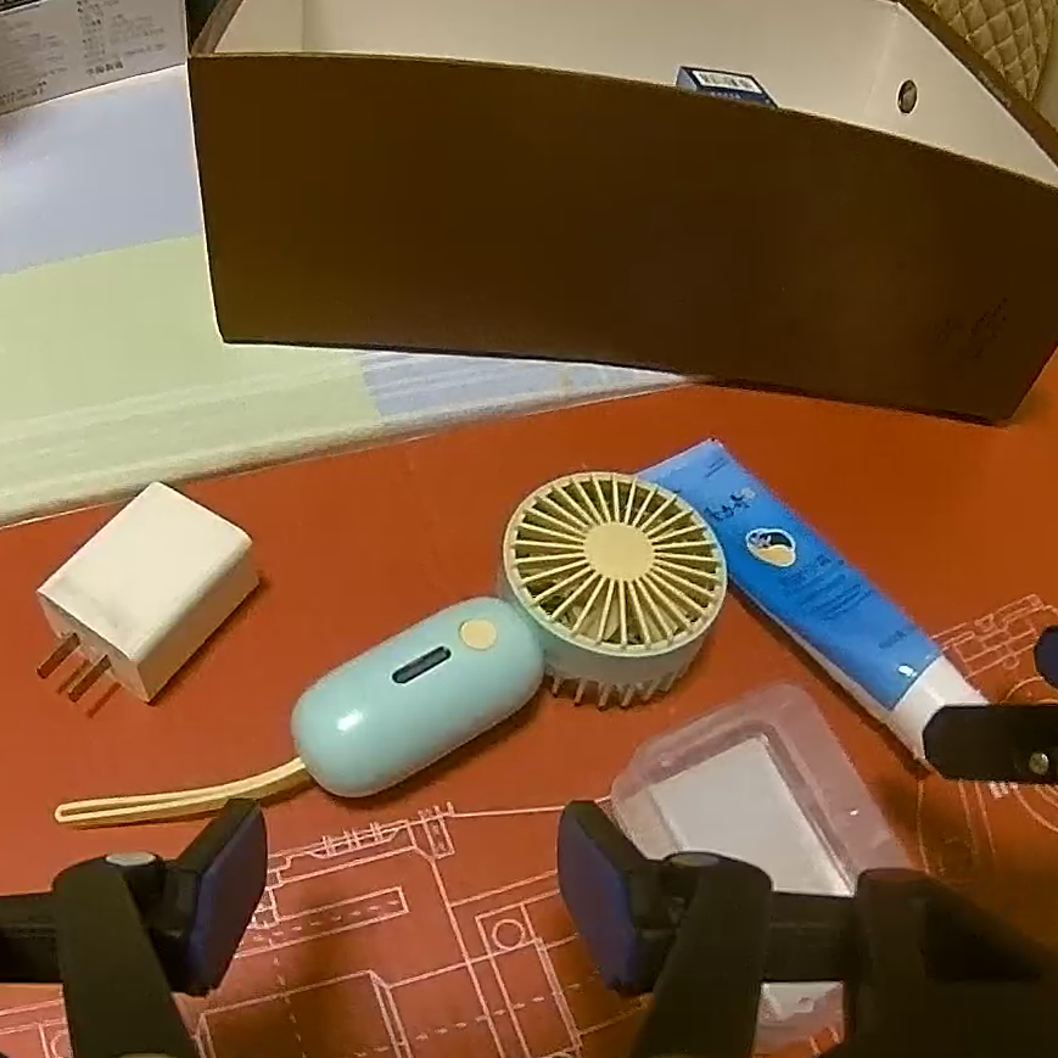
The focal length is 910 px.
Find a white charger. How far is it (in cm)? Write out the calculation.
Position in the image: (146, 591)
Endpoints: (82, 658), (214, 514)
Apparent size = sqrt((214 - 82)**2 + (658 - 514)**2) = 195 px
True size ~ 5.6 cm
Distance = focal length * true size / apparent size = 910 * 5.6 / 195 = 26.1 cm
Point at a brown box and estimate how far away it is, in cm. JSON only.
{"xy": [633, 239], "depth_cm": 28.0}
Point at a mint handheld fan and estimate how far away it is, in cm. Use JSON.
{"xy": [536, 616], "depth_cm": 23.4}
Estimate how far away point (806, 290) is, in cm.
29.1
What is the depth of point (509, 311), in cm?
31.1
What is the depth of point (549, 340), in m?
0.32
